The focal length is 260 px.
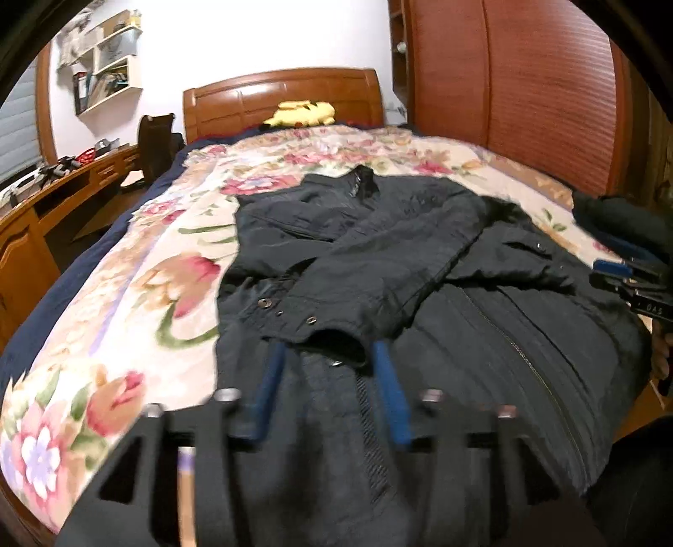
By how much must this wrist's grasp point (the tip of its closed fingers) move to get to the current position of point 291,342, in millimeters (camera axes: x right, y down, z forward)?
(-30, 8, 60)

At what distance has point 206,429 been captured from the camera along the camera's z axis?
60 millimetres

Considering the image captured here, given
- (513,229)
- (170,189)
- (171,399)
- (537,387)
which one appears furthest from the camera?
(170,189)

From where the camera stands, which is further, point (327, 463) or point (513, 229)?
point (513, 229)

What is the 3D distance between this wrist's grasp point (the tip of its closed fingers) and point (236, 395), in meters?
0.06

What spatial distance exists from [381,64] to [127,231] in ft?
6.79

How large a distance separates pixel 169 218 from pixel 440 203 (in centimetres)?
61.3

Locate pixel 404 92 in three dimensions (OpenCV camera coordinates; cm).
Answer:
(54.0, -141.8, 149.8)

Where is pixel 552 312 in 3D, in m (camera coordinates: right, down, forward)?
(0.249, 0.031, 0.215)

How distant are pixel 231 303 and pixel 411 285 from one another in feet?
0.63

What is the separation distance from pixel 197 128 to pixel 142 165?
74.2cm

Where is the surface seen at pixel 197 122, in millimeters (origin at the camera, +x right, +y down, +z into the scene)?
(-948, -1139, 1407)

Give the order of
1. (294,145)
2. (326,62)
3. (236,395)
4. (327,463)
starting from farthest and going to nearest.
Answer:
(326,62) → (294,145) → (327,463) → (236,395)

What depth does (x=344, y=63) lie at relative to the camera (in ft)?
4.76

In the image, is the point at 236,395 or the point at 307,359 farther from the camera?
the point at 307,359

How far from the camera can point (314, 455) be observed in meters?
0.12

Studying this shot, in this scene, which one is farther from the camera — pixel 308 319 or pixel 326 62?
pixel 326 62

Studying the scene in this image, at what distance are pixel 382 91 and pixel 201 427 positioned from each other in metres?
2.25

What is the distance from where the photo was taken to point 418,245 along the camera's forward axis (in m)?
0.31

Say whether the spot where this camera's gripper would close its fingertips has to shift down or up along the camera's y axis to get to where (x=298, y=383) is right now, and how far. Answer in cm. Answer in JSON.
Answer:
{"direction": "down", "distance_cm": 3.0}

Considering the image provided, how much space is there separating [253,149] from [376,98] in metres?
1.13

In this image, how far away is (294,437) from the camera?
0.13 metres

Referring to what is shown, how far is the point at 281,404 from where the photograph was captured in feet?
0.48

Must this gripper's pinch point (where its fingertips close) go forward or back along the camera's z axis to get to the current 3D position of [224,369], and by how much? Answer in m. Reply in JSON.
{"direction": "forward", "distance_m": 0.044}

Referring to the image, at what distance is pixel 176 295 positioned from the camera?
0.30 metres

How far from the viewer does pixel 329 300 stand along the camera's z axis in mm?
224

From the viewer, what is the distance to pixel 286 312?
22.2 centimetres
